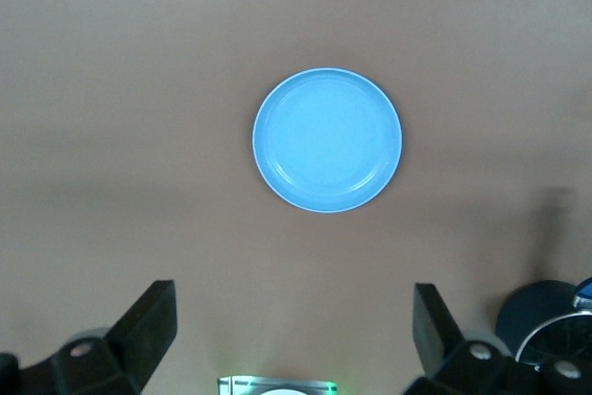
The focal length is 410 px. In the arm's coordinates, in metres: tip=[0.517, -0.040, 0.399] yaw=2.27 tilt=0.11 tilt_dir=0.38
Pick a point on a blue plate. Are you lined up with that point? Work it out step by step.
Blue plate: at (326, 131)
Going straight down, the gripper lands at: (324, 126)
Gap right in the picture ≈ 0.003 m
Gap up in the picture ≈ -0.006 m
Picture right, in the arm's axes = (cos(yaw), sin(yaw)) = (cos(2.27), sin(2.27)) = (-0.644, 0.765)
Picture up, in the arm's axes = (-sin(yaw), cos(yaw)) = (-0.765, -0.644)
Move = gap right * picture right + gap up * picture up = 0.003 * (-0.644, 0.765) + (-0.006) * (-0.765, -0.644) = (0.003, 0.006) m
New position = tip + move = (0.517, -0.040) + (0.003, 0.006) = (0.520, -0.034) m
Distance to move = sqrt(0.003^2 + 0.006^2) = 0.007 m
Lined up (within 0.02 m)? 0.007 < 0.02, so yes
